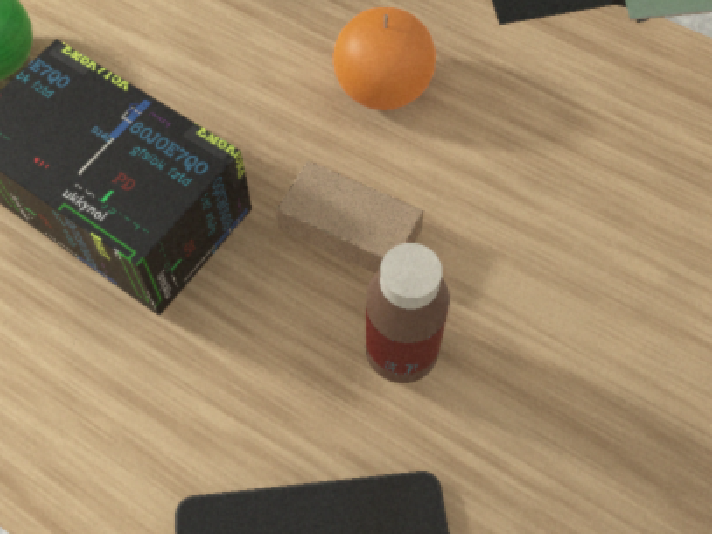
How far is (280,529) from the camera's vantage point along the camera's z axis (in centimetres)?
49.8

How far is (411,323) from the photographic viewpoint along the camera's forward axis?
1.558 feet

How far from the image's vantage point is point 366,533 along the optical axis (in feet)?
1.633

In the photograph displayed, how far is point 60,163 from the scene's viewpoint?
0.530 meters

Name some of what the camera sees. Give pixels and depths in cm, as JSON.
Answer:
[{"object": "box", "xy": [107, 174], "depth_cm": 52.6}]

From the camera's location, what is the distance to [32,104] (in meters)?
0.549

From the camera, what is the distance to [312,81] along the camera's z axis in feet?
2.105

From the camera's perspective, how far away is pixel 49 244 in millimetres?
583
